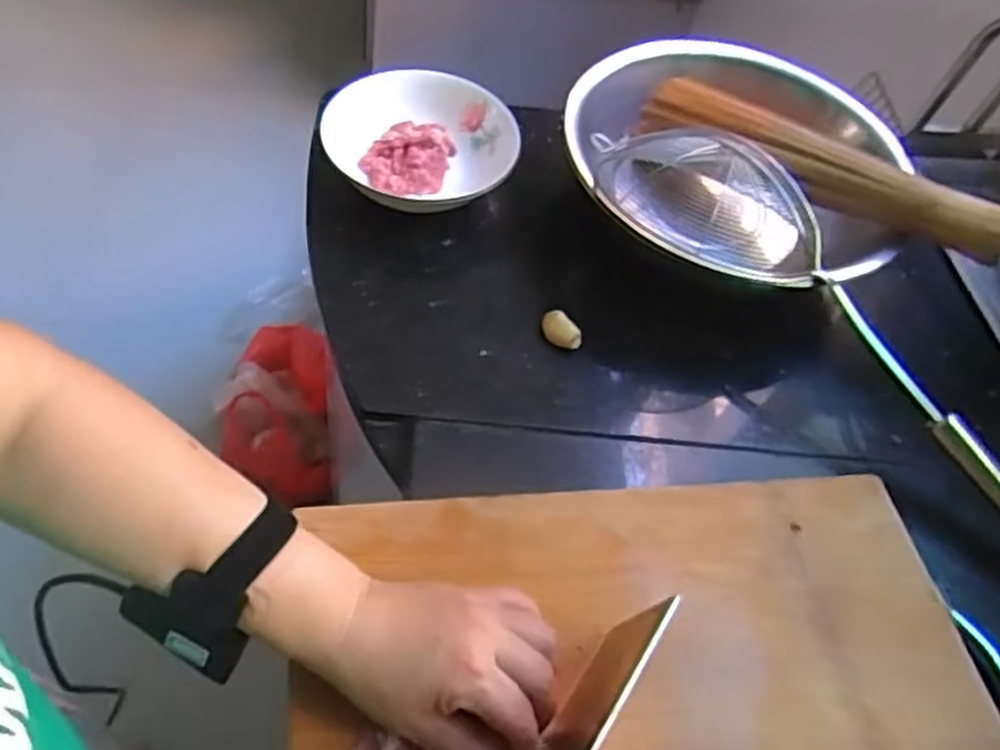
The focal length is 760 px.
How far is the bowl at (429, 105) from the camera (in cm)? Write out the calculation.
Endpoints: (319, 140), (521, 140)
Actual size ≈ 18.2 cm
Apparent size = 521 − 319 = 202 px
Distance = focal length × actual size / apparent size = 760 × 18.2 / 202 = 68.5 cm
